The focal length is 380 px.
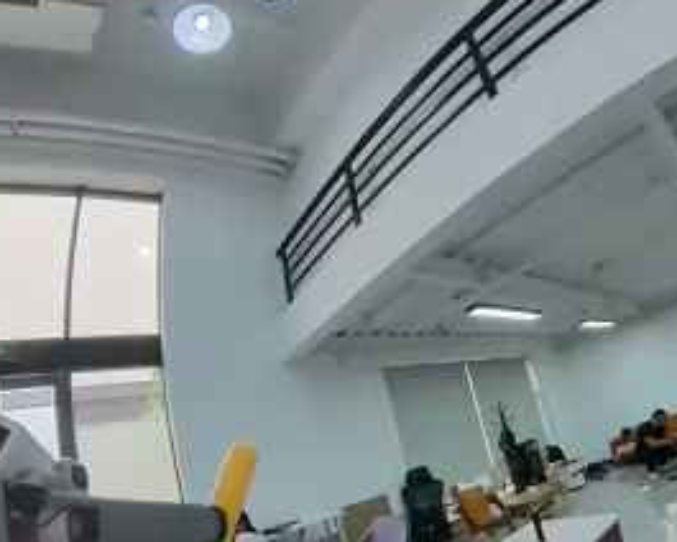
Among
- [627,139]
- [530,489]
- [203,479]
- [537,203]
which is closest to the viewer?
[627,139]

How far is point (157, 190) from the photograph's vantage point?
481.8 centimetres

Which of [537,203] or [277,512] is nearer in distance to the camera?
[537,203]

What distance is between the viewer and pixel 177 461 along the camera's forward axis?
3510 millimetres

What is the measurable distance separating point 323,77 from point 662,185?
3.45 m

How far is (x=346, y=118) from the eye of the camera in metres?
4.13

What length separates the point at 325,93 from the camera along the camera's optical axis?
172.22 inches

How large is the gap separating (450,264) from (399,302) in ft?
3.21

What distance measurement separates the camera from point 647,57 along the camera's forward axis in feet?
4.19

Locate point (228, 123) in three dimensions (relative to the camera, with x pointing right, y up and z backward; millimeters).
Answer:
(-1355, 1746, -4938)

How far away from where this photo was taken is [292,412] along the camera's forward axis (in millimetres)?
4097

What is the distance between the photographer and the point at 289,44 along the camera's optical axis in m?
4.00

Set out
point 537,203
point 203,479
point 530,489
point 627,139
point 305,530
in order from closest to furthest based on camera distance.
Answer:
1. point 627,139
2. point 537,203
3. point 305,530
4. point 203,479
5. point 530,489

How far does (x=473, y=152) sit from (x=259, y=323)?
308.2 centimetres

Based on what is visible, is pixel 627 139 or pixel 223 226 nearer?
pixel 627 139

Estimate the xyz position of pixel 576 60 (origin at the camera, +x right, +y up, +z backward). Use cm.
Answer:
(103.4, 110.3, -160.5)

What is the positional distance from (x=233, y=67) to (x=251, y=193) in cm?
151.9

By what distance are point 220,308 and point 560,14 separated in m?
3.96

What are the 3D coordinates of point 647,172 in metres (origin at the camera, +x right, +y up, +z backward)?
(2.111, 0.859, -2.225)

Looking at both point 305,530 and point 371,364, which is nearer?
point 305,530

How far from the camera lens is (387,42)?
3.64 m

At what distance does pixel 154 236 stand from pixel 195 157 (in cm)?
103.3

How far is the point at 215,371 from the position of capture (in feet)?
13.25
